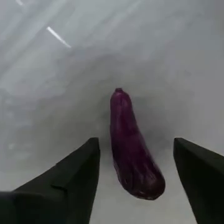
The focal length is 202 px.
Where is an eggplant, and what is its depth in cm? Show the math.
Pixel: (132, 147)
Endpoints: (110, 104), (150, 199)
Span in the image = √((150 − 110)² + (199 − 104)²) = 103 px
True span ≈ 4.6 cm
Distance = focal length × true span ÷ span in the image = 202 × 4.6 ÷ 103 = 9.0 cm
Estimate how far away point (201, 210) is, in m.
0.08
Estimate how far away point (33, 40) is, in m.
0.09
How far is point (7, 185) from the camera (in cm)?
10.5
